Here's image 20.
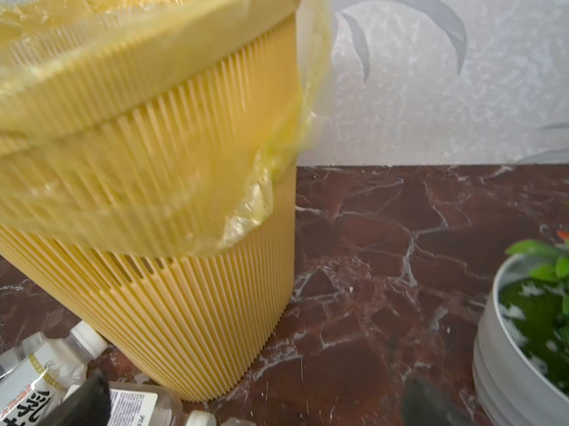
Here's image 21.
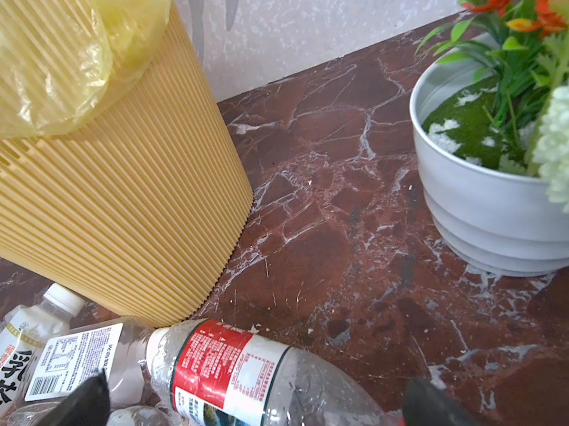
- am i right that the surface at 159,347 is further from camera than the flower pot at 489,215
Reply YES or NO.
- YES
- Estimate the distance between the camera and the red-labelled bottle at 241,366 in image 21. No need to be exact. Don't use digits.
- Seven inches
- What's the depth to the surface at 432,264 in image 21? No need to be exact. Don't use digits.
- Ten inches
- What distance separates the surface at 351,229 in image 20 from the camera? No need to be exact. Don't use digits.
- Seventeen inches
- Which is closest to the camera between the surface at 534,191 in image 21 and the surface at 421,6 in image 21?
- The surface at 534,191 in image 21
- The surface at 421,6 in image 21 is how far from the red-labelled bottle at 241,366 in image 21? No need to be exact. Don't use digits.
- Twenty inches
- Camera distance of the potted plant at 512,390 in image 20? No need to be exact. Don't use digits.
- Nine inches
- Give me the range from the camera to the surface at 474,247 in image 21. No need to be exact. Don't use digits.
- Nine inches
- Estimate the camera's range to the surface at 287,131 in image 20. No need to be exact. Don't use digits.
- Eight inches
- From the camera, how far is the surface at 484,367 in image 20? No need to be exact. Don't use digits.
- Ten inches
